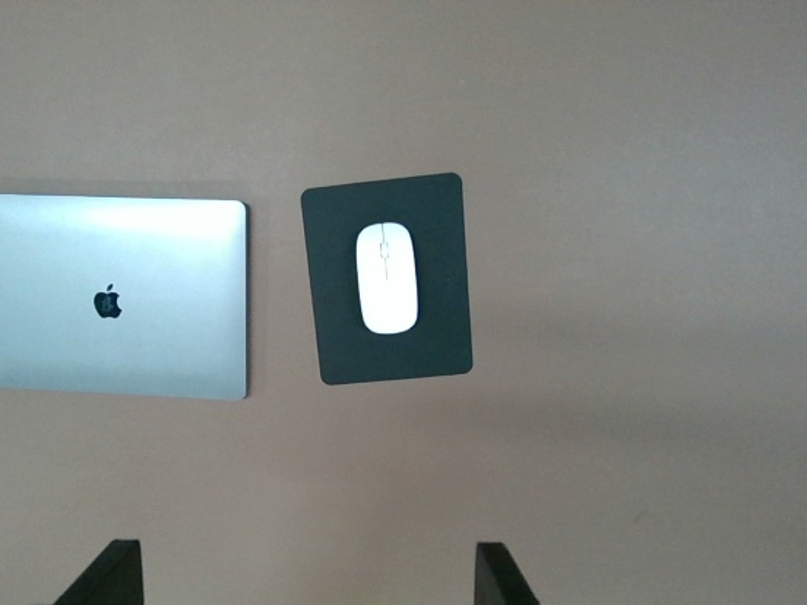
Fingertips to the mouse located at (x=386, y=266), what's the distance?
It's 17.2 in.
